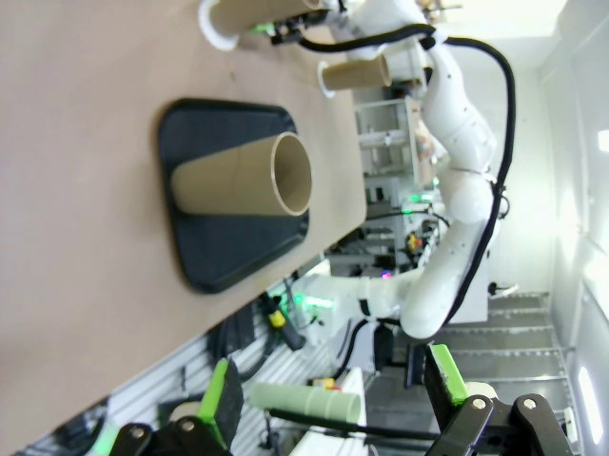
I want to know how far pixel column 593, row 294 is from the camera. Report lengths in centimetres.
268.7
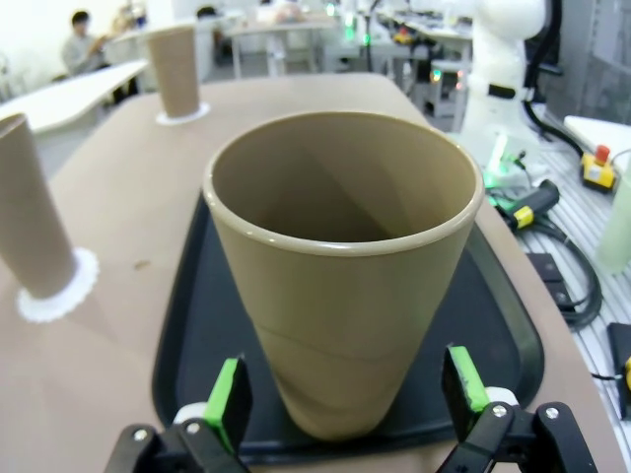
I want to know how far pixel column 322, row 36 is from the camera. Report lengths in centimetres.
200.8
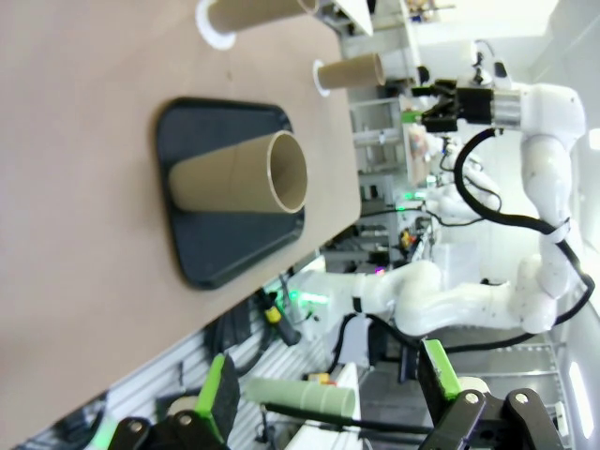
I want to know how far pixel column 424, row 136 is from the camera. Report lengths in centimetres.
200.5
